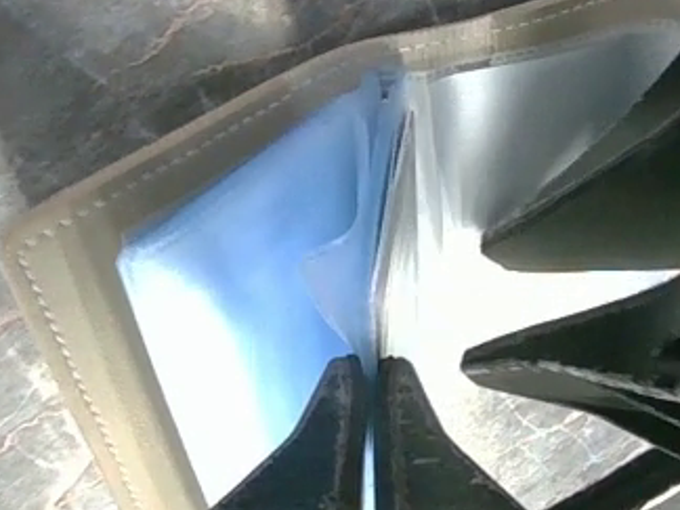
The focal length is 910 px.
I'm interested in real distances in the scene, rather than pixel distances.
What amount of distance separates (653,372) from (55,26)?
0.110 meters

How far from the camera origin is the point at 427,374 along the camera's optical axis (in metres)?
0.226

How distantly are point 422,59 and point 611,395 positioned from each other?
7.6cm

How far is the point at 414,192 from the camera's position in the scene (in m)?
0.182

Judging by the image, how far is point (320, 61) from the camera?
173 millimetres

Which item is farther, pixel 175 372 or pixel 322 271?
pixel 175 372

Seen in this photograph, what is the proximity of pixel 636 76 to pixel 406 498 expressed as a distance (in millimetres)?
142

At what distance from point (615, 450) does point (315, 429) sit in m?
0.216

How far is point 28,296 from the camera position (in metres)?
0.178

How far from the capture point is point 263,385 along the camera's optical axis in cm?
19.7

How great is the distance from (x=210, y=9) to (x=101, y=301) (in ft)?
0.208

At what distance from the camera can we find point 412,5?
0.174 meters

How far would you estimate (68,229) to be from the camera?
17.3 cm

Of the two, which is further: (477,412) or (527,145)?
(477,412)

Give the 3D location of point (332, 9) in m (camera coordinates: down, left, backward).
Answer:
(-0.045, 0.001, -0.168)

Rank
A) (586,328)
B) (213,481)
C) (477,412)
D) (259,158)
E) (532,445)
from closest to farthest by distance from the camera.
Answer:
1. (586,328)
2. (259,158)
3. (213,481)
4. (477,412)
5. (532,445)

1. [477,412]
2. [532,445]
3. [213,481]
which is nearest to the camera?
[213,481]

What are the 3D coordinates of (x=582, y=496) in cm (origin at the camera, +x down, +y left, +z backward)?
(8.4, -8.4, -31.0)

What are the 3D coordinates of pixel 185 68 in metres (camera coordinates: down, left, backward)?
(-0.033, 0.027, -0.163)

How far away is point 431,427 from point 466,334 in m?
0.113

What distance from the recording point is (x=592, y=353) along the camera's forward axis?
0.503 ft

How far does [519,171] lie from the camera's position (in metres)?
0.200

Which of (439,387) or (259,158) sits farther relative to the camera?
(439,387)
